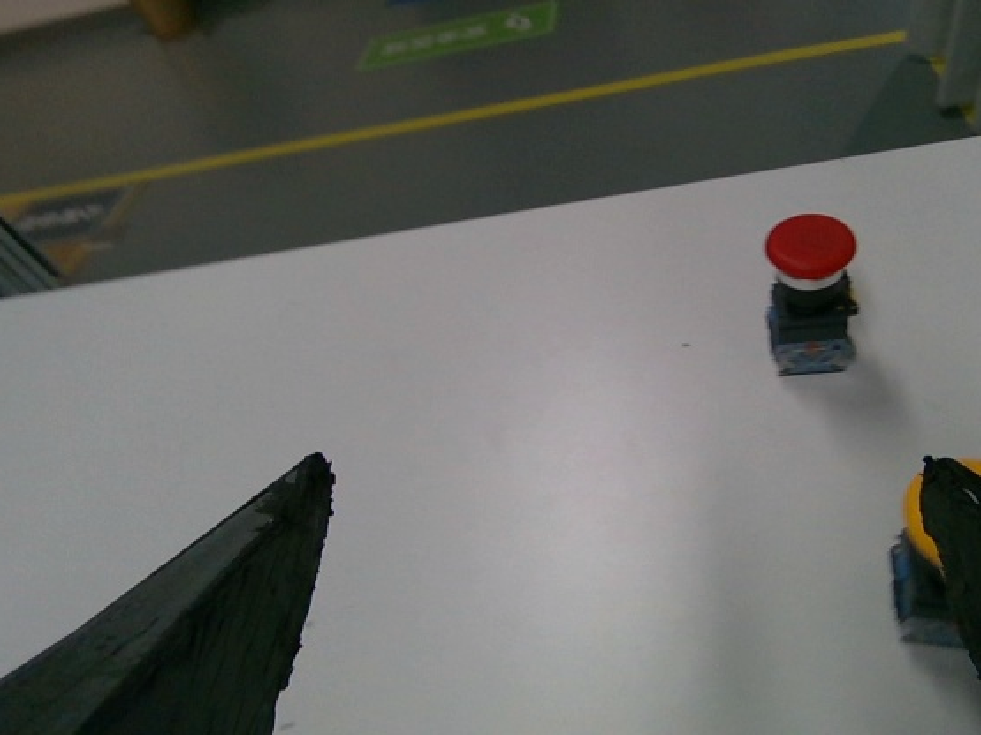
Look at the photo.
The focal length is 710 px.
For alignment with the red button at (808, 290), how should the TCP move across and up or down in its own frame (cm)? Right 9.9 centimeters, down 7.0 centimeters
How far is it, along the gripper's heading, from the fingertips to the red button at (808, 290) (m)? 0.191 meters
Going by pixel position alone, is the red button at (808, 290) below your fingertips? No
